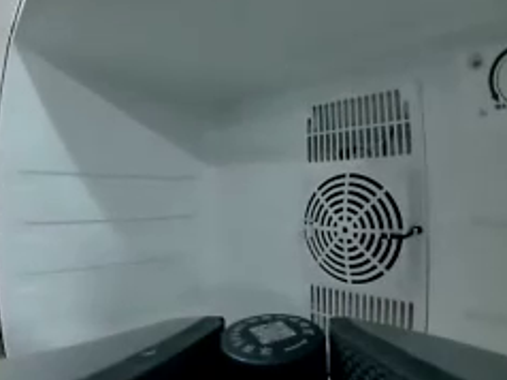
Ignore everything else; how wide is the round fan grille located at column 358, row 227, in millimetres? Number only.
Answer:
81
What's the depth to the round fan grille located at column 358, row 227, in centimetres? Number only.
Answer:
23.1
